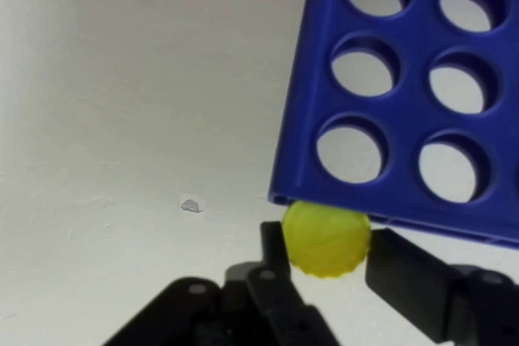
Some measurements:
[request] What's the grasp width for the yellow disc near column 325, row 250?
[reply] 0.030 metres
[request] Let me know the depth of the yellow disc near column 325, row 250.
[reply] 0.161 metres
